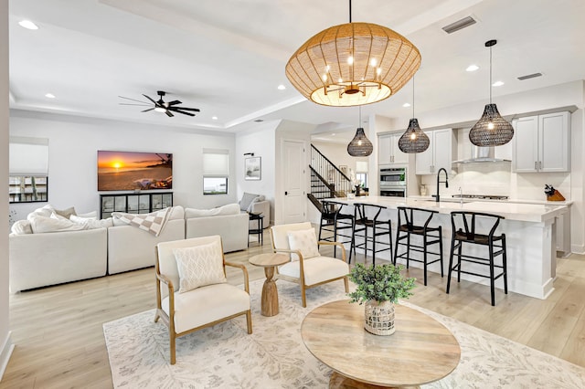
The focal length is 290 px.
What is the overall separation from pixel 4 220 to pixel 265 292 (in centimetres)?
222

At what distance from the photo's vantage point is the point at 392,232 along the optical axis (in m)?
4.83

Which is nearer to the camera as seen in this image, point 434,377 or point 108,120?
point 434,377

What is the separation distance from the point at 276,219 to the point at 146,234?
159 inches

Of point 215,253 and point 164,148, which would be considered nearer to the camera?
point 215,253

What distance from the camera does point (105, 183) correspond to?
739 cm

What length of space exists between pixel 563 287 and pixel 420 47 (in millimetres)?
3409

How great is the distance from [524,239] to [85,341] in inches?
184

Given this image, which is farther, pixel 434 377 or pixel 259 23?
pixel 259 23

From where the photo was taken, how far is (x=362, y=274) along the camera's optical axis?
1848mm

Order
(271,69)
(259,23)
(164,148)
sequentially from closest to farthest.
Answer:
(259,23) < (271,69) < (164,148)

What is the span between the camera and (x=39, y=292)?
3514 mm

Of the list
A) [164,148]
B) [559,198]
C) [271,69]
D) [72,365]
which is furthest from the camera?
[164,148]

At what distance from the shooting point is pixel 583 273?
3.97m

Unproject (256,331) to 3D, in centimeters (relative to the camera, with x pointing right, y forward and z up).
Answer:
(-33, 260, -124)

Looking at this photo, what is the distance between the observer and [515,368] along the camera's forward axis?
2057 mm

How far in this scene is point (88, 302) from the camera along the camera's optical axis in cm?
323

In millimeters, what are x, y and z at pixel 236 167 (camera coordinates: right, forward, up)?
(-1895, 9648, 909)

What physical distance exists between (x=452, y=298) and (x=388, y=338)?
200cm

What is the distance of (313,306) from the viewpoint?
3094 mm

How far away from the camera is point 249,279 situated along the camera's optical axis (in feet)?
13.0

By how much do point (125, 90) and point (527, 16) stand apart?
19.9 ft

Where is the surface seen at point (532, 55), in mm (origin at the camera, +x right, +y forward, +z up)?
(3149, 3756, 1829)
